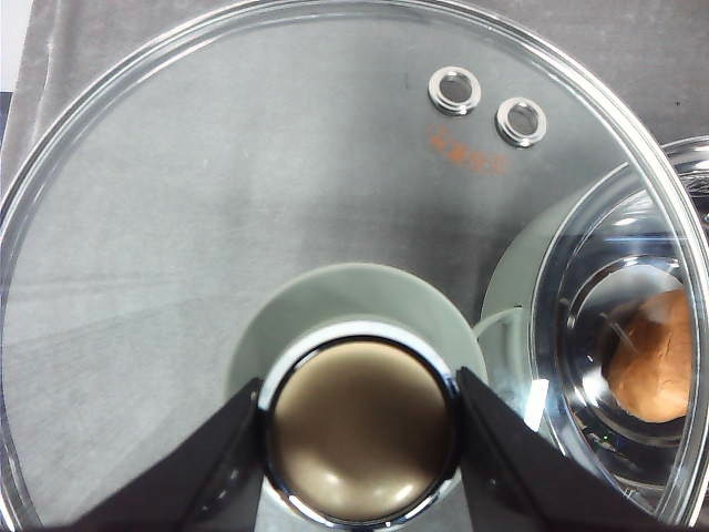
1. The spot at column 194, row 40 further away than the spot at column 610, row 253?
no
2. Which would the camera see as farther away: the spot at column 16, row 358 or the spot at column 438, row 416?
the spot at column 16, row 358
3. The spot at column 647, row 295 is how far from the camera in millimeters?
365 mm
4. From this vantage point, how far off is the spot at column 349, row 137 in millimeters?
450 mm
5. Estimate depth: the spot at column 649, row 178. I need it in millimeters.
169 mm
